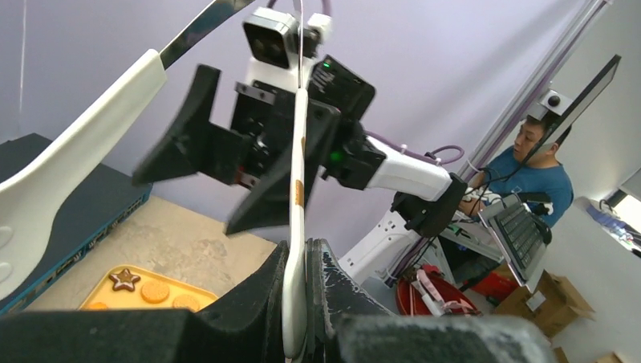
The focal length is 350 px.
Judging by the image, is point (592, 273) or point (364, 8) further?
point (592, 273)

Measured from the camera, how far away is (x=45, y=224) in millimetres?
131

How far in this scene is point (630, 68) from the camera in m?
2.132

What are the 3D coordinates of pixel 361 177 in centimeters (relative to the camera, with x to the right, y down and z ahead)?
(4.5, -0.4, 37.9)

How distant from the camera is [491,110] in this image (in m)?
0.794

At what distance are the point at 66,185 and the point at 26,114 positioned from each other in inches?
36.37

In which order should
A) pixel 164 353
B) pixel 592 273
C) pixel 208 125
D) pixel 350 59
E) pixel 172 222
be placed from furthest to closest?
pixel 592 273 → pixel 172 222 → pixel 350 59 → pixel 208 125 → pixel 164 353

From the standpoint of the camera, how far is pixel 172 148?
0.930 ft

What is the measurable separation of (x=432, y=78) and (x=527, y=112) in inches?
9.16

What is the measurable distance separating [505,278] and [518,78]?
2161 millimetres

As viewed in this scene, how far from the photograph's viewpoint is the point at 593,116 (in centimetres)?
227.6

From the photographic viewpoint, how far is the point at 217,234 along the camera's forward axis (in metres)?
0.860

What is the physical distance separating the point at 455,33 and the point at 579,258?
237.7 centimetres

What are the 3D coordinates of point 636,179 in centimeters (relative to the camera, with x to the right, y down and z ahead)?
(227.1, -1.5, 243.6)

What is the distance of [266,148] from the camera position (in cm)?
31.3

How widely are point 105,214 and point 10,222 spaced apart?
2.184 feet

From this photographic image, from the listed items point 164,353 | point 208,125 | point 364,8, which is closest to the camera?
point 164,353

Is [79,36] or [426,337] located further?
[79,36]

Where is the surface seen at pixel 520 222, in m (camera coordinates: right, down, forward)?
(0.491, 0.102, 0.838)

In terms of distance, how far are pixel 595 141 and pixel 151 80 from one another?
2.964 m

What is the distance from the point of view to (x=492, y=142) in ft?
2.625

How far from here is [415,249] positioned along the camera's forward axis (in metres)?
0.925

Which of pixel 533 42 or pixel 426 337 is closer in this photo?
pixel 426 337
